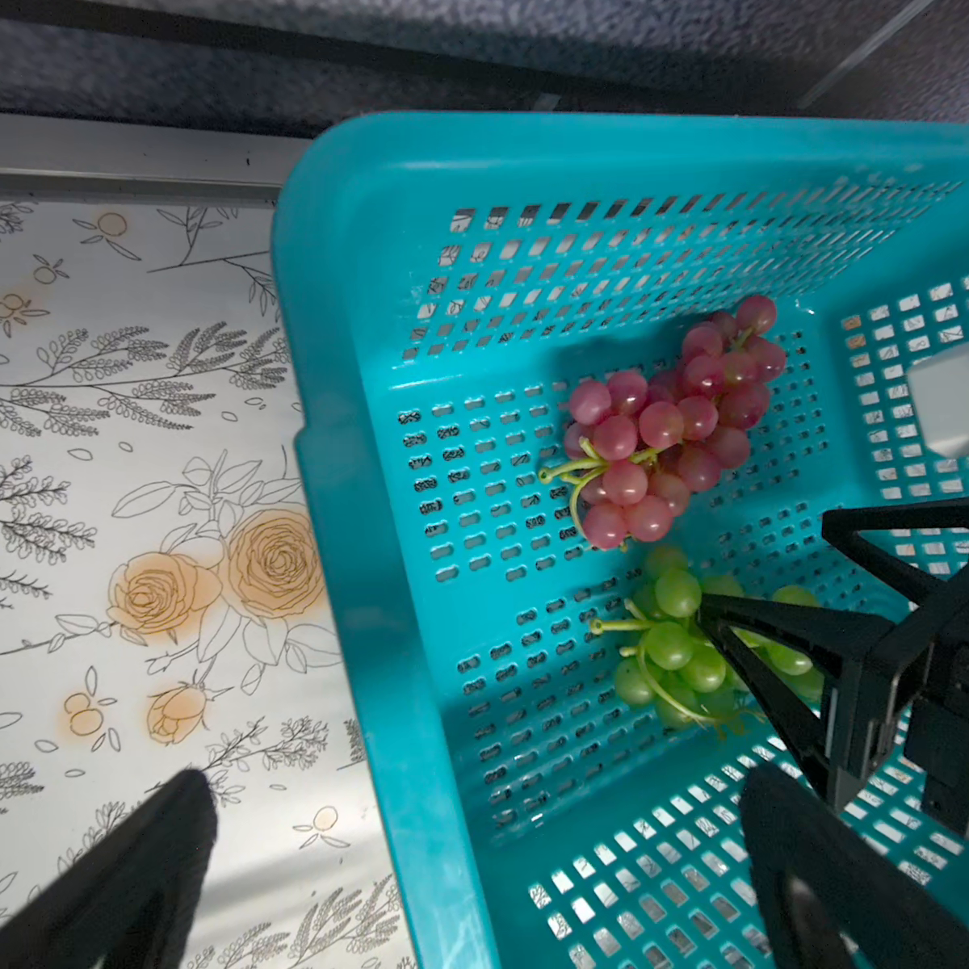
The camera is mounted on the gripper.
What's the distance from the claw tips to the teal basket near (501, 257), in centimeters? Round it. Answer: 14 cm.
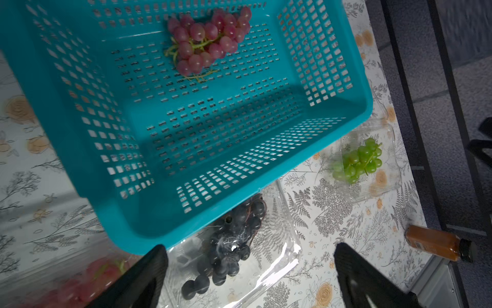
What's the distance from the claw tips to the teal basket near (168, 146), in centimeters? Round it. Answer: 19 cm.
